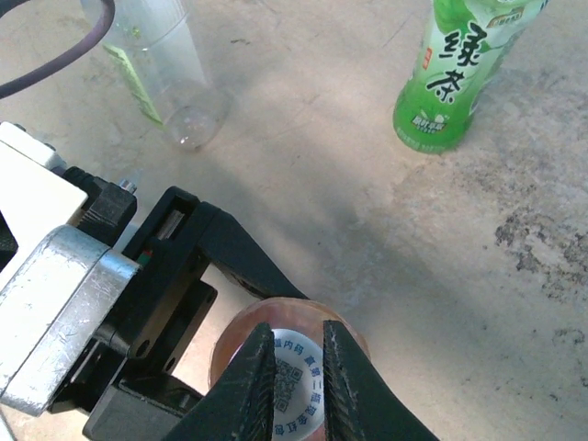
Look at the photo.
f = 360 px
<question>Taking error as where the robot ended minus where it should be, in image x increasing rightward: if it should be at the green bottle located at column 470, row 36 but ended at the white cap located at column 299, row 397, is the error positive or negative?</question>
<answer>Negative</answer>
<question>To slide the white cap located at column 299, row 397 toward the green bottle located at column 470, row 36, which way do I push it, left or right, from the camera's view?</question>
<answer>Right</answer>
